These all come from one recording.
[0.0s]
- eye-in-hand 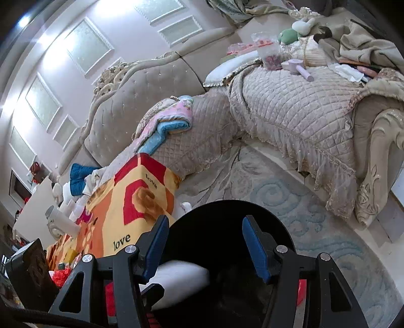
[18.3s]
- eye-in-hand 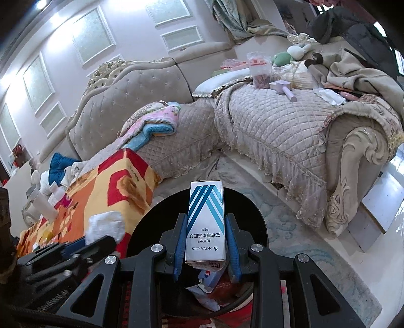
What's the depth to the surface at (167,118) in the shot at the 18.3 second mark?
95.2 cm
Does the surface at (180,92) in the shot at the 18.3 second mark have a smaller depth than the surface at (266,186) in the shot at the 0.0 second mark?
no
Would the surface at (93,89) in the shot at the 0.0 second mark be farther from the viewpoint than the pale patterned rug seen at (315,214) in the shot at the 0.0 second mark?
yes
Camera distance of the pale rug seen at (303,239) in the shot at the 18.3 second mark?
51.0 cm
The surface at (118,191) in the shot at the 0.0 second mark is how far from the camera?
43.8 cm
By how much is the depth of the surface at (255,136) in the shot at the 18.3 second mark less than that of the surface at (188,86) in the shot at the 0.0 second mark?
64.3 cm
